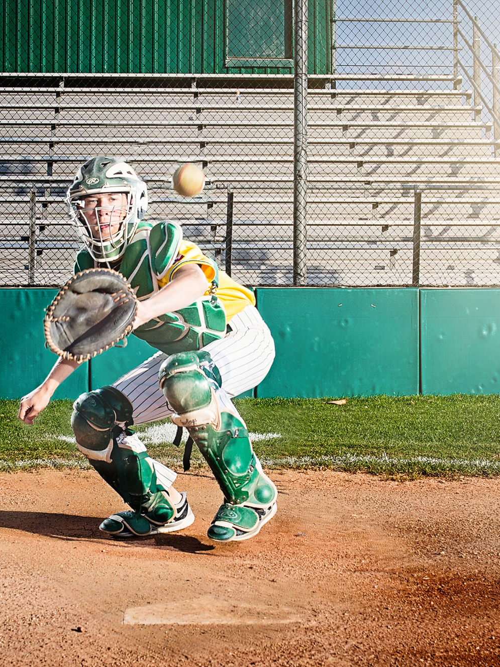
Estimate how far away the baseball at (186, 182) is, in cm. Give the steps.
Edge pixels: (188, 162), (188, 197)
True size ≈ 16.1 cm
Size in the image = 197 − 162 = 35 px
Focal length ≈ 820 px
Depth = focal length × true size / size in the image = 820 × 16.1 / 35 = 377.2 cm
